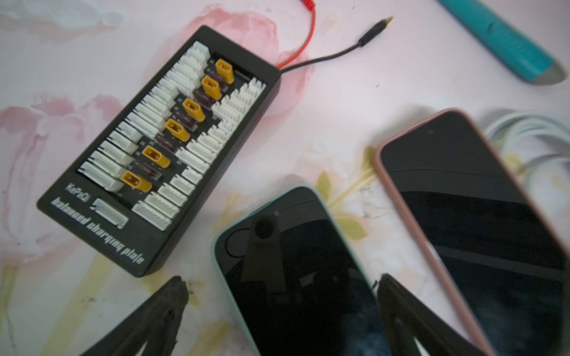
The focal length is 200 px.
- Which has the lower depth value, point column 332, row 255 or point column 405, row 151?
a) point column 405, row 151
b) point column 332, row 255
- b
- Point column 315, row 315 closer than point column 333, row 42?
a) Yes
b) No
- a
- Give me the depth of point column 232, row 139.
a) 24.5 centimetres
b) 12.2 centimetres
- b
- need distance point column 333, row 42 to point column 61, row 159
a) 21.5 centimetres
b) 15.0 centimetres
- a
